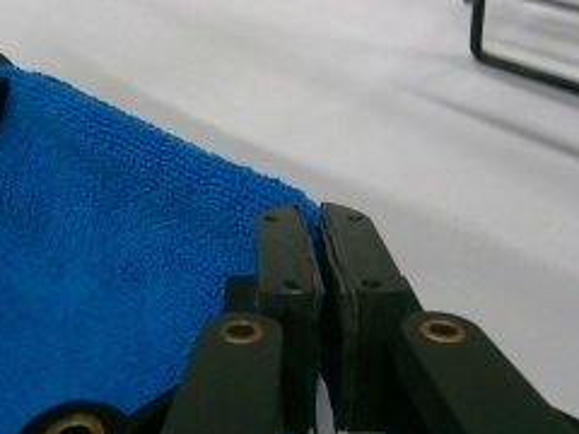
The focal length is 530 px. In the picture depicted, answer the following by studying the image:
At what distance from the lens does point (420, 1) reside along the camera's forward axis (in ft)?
0.765

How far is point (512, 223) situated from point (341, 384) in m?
0.110

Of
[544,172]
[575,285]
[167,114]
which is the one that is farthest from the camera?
[167,114]

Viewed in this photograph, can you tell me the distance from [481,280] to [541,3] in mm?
129

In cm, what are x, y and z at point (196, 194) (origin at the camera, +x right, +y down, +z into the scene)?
(-2.5, -0.6, 14.0)

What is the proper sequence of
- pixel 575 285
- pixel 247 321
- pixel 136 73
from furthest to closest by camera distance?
pixel 136 73, pixel 575 285, pixel 247 321

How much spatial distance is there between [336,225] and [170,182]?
0.211 ft

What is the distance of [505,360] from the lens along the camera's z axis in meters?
0.064

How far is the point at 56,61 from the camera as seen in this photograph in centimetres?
26.5

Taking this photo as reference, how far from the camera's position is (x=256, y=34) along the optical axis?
0.243 m

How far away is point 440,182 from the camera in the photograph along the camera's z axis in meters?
0.181

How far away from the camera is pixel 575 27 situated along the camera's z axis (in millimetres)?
206

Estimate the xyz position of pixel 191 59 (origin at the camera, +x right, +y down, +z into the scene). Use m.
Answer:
(-0.046, -0.074, 0.244)

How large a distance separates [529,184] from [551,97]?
0.040m

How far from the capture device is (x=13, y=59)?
27.5 cm

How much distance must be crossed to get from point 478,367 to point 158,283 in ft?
0.358

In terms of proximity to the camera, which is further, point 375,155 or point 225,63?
point 225,63

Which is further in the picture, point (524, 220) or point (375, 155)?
point (375, 155)

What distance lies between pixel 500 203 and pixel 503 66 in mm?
62

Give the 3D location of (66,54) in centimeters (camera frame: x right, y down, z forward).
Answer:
(-11.7, -8.5, 26.7)

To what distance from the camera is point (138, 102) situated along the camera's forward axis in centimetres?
23.4

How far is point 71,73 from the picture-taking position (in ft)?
0.842

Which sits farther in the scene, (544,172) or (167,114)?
(167,114)
